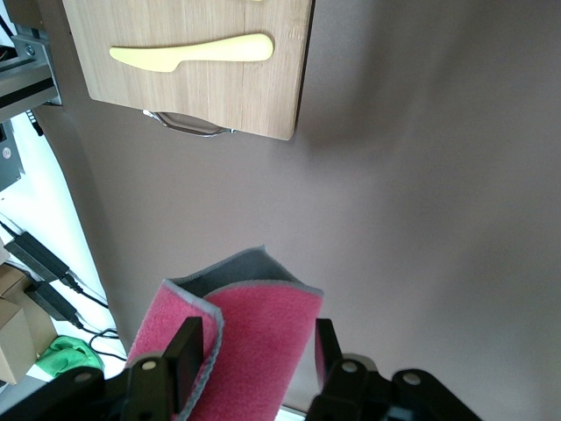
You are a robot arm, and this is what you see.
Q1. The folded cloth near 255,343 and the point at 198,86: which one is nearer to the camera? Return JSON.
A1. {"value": "folded cloth near 255,343"}

